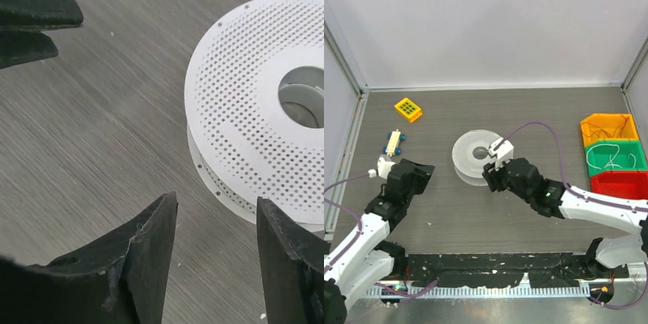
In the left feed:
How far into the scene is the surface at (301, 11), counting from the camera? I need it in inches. Around 10.1 inches.
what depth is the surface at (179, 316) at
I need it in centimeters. I'd estimate 25.8 centimeters.
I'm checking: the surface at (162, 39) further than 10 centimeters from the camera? yes
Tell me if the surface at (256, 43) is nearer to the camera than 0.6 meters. yes
